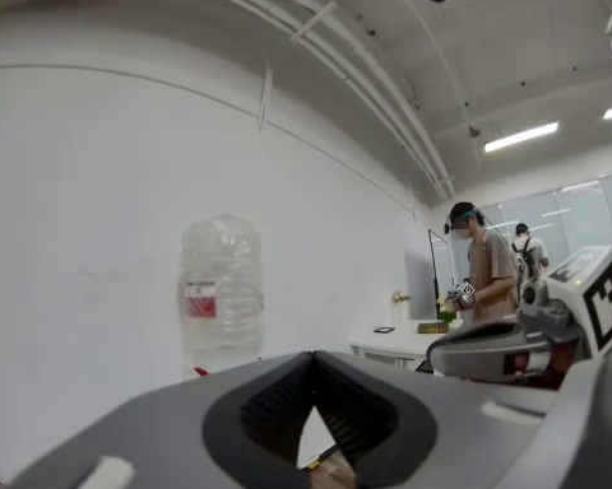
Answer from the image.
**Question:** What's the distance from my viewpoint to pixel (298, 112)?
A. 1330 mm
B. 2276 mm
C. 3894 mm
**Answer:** A

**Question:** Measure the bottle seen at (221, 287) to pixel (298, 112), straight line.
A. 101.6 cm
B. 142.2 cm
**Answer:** B

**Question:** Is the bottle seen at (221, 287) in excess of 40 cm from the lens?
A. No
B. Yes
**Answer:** B

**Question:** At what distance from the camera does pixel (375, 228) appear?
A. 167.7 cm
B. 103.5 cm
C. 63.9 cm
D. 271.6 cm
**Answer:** A

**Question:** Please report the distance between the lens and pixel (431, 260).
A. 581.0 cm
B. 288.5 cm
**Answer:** B

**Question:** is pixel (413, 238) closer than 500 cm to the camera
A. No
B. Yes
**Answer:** B

